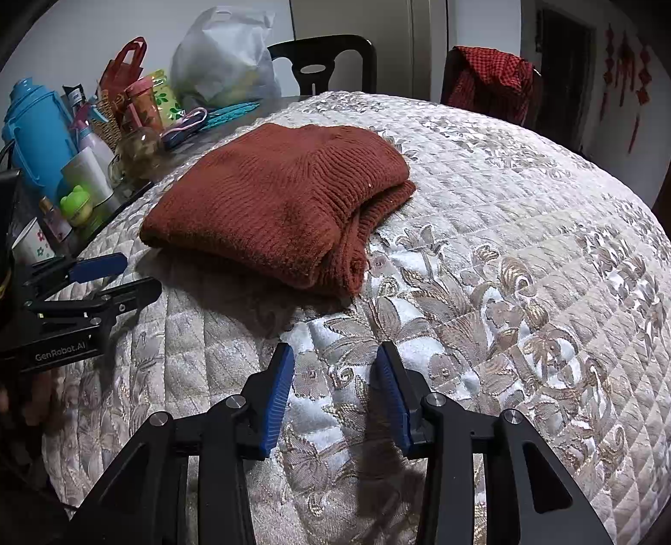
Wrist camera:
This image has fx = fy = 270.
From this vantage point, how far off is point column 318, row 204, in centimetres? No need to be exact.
14 centimetres.
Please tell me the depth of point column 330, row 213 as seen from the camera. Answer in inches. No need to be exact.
5 inches.
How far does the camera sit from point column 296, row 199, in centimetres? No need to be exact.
14 centimetres.
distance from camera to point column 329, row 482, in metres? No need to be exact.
0.09 metres.
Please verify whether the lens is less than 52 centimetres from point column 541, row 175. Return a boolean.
True
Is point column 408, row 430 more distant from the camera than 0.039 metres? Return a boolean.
True
